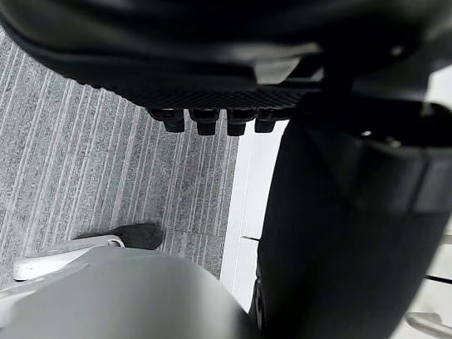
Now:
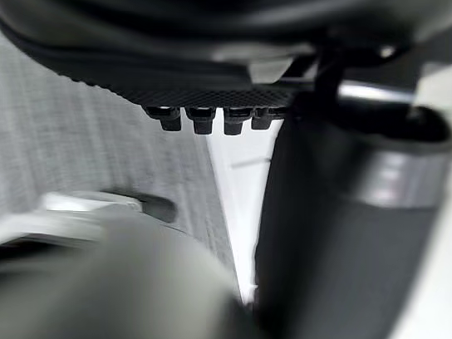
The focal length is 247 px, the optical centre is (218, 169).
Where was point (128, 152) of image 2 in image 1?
[147, 185]
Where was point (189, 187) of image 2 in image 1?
[192, 239]
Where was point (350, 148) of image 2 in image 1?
on the gripper
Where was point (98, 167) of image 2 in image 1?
[114, 189]
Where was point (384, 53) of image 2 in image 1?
moved
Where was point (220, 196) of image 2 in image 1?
[218, 261]
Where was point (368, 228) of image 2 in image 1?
moved
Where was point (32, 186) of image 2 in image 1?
[47, 186]
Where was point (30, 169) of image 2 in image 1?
[53, 169]
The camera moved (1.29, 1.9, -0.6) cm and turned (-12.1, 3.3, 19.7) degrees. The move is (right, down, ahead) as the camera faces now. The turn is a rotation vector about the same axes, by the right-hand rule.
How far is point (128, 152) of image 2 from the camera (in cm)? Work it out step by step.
Match in image 1: (147, 185)
Lens distortion: small
Corrected for the turn = (147, 185) rotated by (12.1, -3.3, -19.7) degrees = (133, 159)
Shift in y = 159 - 152 = 7 px, too small to triangulate
Depth by eye ≈ 60.0 cm
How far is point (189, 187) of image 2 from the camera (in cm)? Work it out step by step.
Match in image 1: (192, 239)
Lens distortion: small
Corrected for the turn = (192, 239) rotated by (12.1, -3.3, -19.7) degrees = (195, 193)
Shift in x = 195 - 189 = 6 px, too small to triangulate
Depth by eye ≈ 64.9 cm
